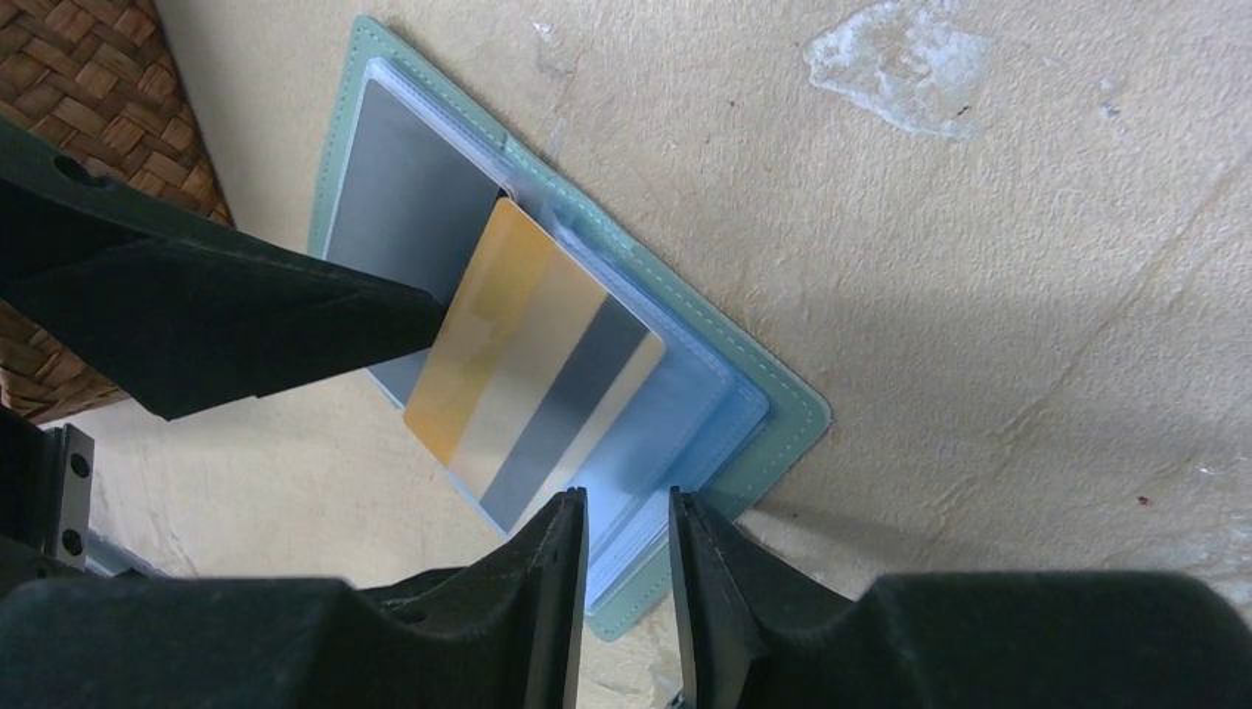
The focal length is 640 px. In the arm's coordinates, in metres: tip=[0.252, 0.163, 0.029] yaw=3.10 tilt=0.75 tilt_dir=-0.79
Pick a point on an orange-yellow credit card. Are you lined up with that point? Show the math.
Orange-yellow credit card: at (545, 355)
Spot straight below the gripper: (666, 491)
Gap right in the picture ≈ -0.032 m
Gap up in the picture ≈ 0.033 m
Picture right, in the arm's axes = (cos(yaw), sin(yaw)) = (cos(3.10), sin(3.10)) = (-0.999, 0.042)
Picture up, in the arm's axes = (-sin(yaw), cos(yaw)) = (-0.042, -0.999)
Move = gap right × picture right + gap up × picture up = -0.032 × (-0.999, 0.042) + 0.033 × (-0.042, -0.999) = (0.031, -0.034) m
Goal = tip + move = (0.252, 0.163) + (0.031, -0.034) = (0.283, 0.129) m
Distance to move = √(0.031² + (-0.034)²) = 0.046 m
Lined up (within 0.02 m)? 0.046 ≥ 0.02, so no
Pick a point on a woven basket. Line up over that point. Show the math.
Woven basket: at (93, 96)
Spot straight below the gripper: (666, 491)
Gap right in the picture ≈ -0.199 m
Gap up in the picture ≈ 0.104 m
Picture right, in the arm's axes = (cos(yaw), sin(yaw)) = (cos(3.10), sin(3.10)) = (-0.999, 0.042)
Picture up, in the arm's axes = (-sin(yaw), cos(yaw)) = (-0.042, -0.999)
Move = gap right × picture right + gap up × picture up = -0.199 × (-0.999, 0.042) + 0.104 × (-0.042, -0.999) = (0.194, -0.112) m
Goal = tip + move = (0.252, 0.163) + (0.194, -0.112) = (0.446, 0.051) m
Distance to move = √(0.194² + (-0.112)²) = 0.224 m
Lined up before the move (within 0.02 m)? 0.224 ≥ 0.02, so no
